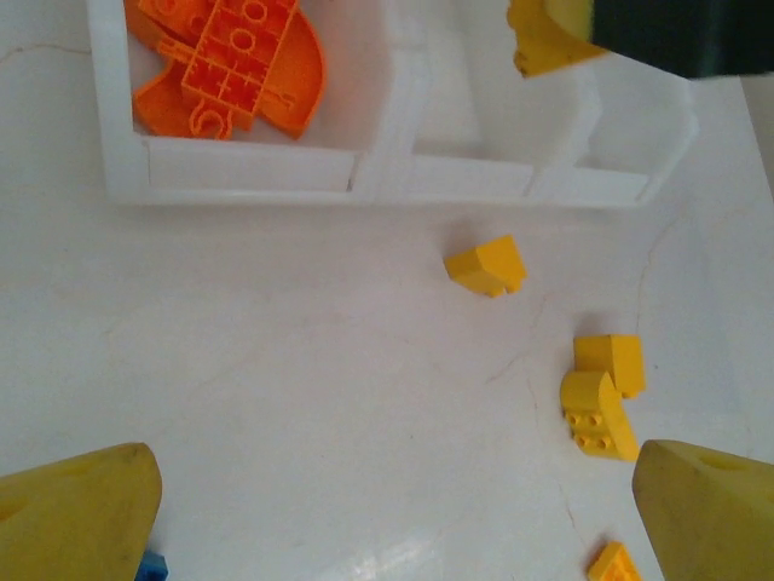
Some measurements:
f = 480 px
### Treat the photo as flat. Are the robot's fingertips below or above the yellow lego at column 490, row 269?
below

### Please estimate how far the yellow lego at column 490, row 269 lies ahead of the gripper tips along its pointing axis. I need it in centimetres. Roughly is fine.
18 centimetres

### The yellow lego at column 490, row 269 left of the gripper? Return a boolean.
false

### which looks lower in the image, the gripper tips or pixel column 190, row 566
pixel column 190, row 566

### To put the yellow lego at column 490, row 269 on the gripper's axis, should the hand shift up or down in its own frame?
down

